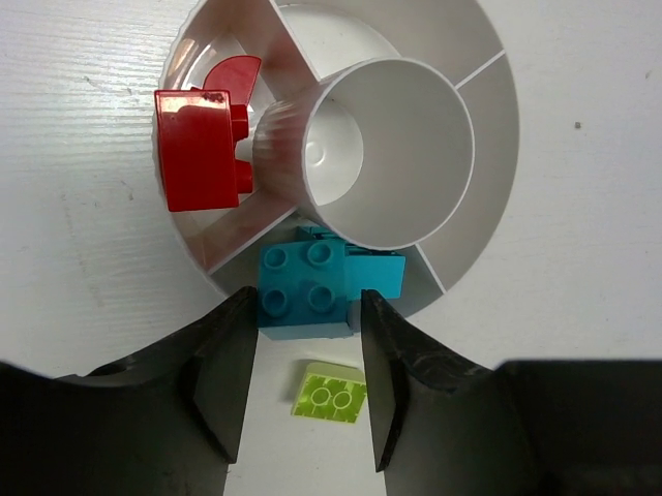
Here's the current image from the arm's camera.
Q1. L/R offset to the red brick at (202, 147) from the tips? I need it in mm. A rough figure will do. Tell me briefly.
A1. Looks like 29 millimeters to the left.

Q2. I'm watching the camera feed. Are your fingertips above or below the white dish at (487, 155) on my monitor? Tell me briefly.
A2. In the image, the fingertips are below the white dish at (487, 155).

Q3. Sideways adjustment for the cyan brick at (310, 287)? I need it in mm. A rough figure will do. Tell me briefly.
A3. Just about 1 millimeter to the right.

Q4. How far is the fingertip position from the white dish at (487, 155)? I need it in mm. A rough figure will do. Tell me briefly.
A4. Around 105 millimeters, I'd say.

